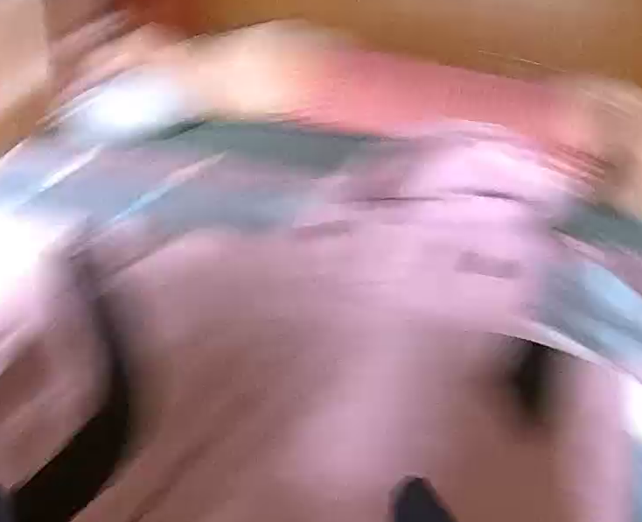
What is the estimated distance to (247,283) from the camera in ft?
1.60

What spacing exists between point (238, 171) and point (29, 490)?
2.064ft

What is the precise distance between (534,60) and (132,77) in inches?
32.38

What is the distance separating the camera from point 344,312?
45.6 centimetres

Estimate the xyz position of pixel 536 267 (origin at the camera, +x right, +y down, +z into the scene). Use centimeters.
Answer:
(19.8, 0.0, 46.5)

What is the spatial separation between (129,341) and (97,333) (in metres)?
0.03

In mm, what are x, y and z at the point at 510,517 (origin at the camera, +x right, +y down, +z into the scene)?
(121, 145, 285)

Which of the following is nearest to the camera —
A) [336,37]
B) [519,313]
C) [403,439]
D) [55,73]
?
[403,439]

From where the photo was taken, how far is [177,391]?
37.2 centimetres

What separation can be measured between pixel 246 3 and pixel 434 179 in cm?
82.7

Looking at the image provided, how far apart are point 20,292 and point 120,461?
0.22 metres

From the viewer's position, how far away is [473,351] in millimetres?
417

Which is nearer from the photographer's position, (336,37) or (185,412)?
(185,412)

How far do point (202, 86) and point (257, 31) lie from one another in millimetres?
167

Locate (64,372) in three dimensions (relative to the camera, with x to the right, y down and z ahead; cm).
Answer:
(-19.2, 8.2, 36.6)

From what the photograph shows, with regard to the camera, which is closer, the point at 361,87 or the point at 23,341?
the point at 23,341

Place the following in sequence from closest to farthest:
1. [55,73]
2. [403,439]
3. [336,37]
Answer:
1. [403,439]
2. [55,73]
3. [336,37]

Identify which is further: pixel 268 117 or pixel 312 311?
pixel 268 117

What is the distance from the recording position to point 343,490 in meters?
0.31

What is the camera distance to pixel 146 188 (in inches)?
30.04

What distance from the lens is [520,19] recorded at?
39.19 inches

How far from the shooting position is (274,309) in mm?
460

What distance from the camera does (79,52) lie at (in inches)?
38.10
